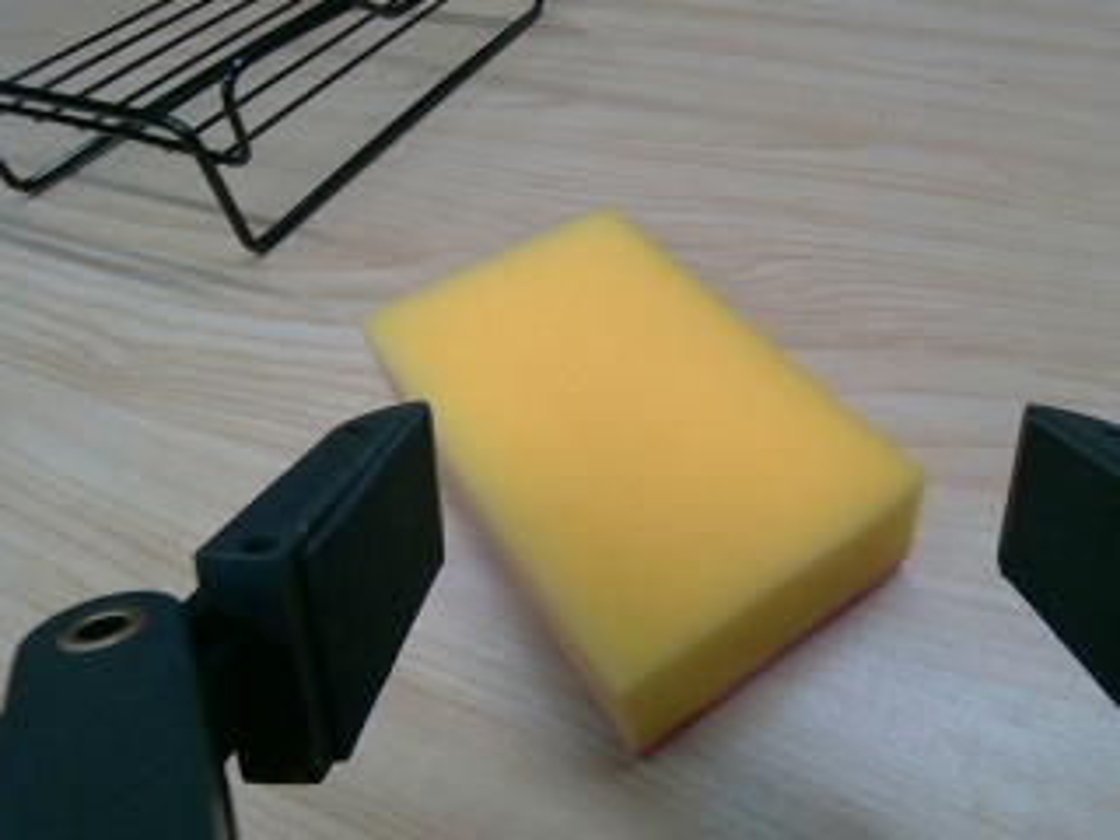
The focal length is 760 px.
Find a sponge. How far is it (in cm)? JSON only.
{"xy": [698, 502], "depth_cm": 13.4}
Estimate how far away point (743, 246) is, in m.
0.23
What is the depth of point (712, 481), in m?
0.14
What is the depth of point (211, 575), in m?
0.06
